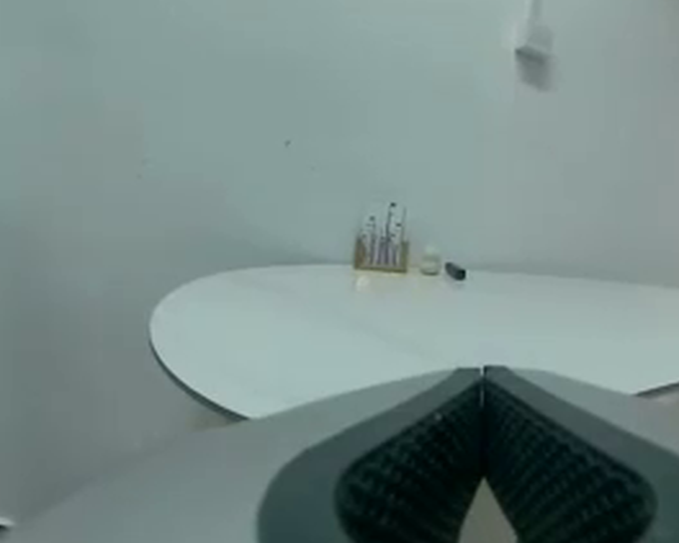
> What's farther from the viewpoint: the spot at x=579, y=320 or the spot at x=453, y=106? Tell me briefly.
The spot at x=453, y=106.
> If I'm looking through this camera, how far away is the spot at x=675, y=24, in cm? Round it. Tell me briefly.
Around 81cm.
> Give a pixel on the table, and its distance along the optical axis in cm.
x=497, y=315, 51cm
